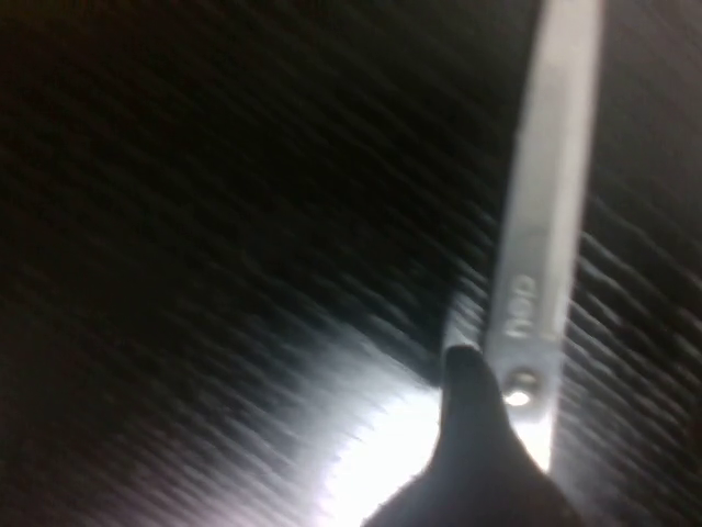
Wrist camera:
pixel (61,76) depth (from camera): 11 cm
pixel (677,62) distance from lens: 11 cm
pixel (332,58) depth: 11 cm
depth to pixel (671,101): 11 cm
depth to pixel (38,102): 11 cm
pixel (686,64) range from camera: 11 cm
